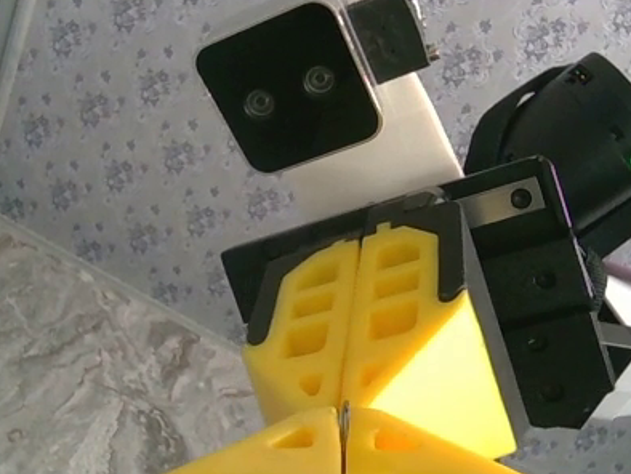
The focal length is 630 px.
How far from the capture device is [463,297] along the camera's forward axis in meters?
0.125

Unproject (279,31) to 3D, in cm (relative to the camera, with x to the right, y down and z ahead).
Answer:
(-0.9, -5.3, 16.1)

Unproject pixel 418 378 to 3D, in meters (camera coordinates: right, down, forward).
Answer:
(0.019, 0.026, 0.116)

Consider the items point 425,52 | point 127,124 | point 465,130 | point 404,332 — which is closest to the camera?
point 404,332

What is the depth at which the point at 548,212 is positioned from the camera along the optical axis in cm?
17.8

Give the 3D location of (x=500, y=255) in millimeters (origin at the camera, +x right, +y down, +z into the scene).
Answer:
(54, 5, 181)

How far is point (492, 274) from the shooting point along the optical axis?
178mm

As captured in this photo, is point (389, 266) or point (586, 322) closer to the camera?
point (389, 266)

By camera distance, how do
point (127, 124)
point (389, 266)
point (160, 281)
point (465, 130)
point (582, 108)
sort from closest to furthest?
point (389, 266) → point (582, 108) → point (465, 130) → point (127, 124) → point (160, 281)

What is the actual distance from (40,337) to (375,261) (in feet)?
2.005

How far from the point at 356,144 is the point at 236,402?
0.596m

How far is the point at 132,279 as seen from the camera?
0.862m

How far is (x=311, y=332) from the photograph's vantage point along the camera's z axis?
0.137 metres

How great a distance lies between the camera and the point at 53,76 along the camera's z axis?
2.463ft

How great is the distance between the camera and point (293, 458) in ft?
0.250

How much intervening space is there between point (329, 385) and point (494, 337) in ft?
0.135

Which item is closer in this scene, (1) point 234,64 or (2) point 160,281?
(1) point 234,64

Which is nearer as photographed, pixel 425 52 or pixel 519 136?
pixel 425 52

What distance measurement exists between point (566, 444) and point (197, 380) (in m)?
0.494

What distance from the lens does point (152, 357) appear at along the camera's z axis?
0.720 metres

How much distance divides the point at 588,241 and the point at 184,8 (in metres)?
0.560

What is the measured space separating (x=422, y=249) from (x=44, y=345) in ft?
2.016

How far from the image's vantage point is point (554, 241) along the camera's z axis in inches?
6.86
